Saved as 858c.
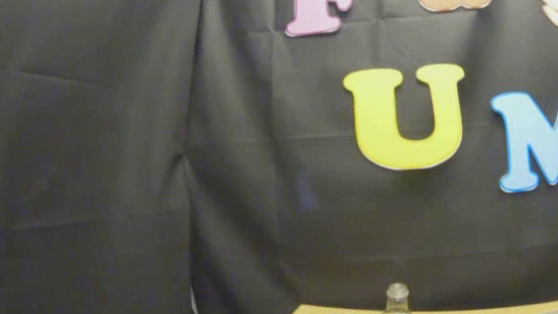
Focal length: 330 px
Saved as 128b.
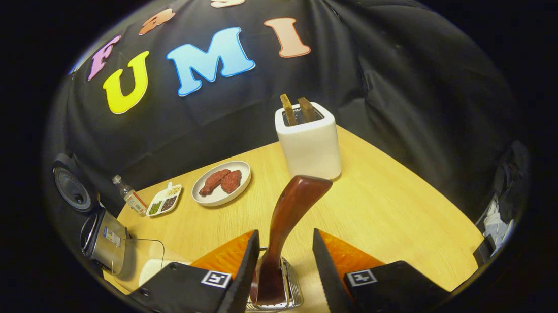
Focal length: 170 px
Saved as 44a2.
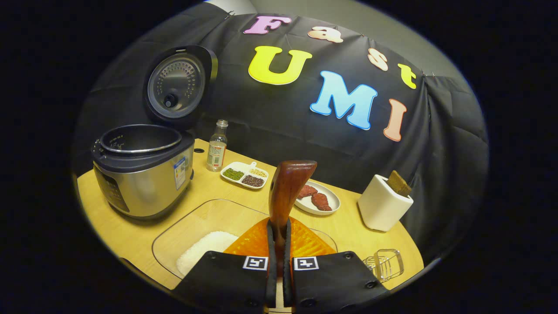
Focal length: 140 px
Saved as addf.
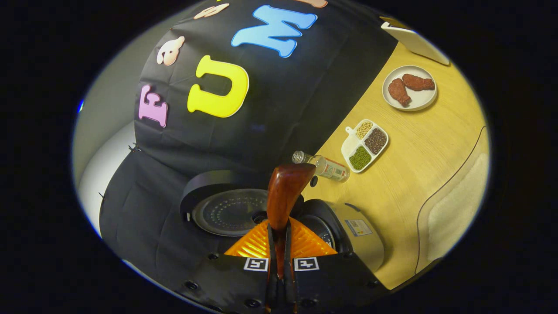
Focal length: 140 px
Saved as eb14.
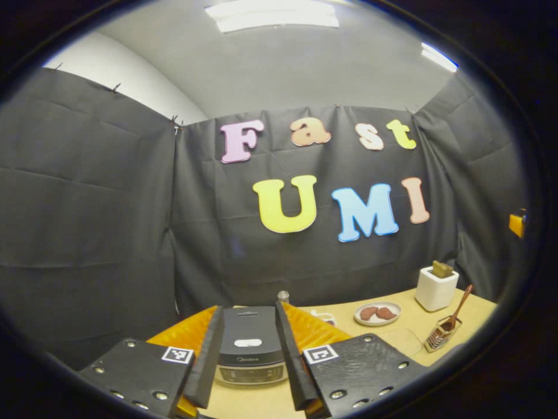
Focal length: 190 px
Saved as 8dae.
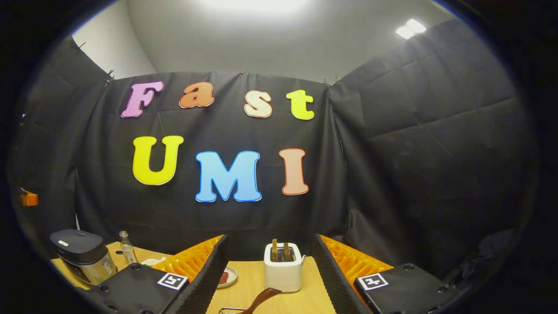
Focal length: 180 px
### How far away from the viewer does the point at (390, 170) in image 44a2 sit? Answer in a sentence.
The distance from the camera to the point at (390, 170) in image 44a2 is 800 millimeters.

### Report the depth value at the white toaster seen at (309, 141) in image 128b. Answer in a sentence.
In camera coordinates, the white toaster seen at (309, 141) in image 128b has a depth of 310 millimeters.

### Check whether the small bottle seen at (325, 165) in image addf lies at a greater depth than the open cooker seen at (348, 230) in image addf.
yes

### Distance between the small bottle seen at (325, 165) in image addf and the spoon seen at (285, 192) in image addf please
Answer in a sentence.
A straight line from the small bottle seen at (325, 165) in image addf to the spoon seen at (285, 192) in image addf would be 323 millimeters long.

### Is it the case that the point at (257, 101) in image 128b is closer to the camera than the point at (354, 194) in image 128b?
no

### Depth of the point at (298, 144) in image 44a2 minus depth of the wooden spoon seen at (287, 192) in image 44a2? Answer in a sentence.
Compared with the wooden spoon seen at (287, 192) in image 44a2, the point at (298, 144) in image 44a2 is farther from the lens by 674 millimeters.

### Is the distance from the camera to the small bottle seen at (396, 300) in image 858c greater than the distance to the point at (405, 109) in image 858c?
no

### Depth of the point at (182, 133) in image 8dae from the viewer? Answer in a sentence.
The depth of the point at (182, 133) in image 8dae is 952 millimeters.

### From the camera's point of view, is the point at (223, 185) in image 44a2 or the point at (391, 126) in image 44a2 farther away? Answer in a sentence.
Ranking the point at (391, 126) in image 44a2 and the point at (223, 185) in image 44a2 by depth, the farther comes out as the point at (391, 126) in image 44a2.

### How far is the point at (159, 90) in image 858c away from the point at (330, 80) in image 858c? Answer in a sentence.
A straight line from the point at (159, 90) in image 858c to the point at (330, 80) in image 858c would be 585 millimeters long.

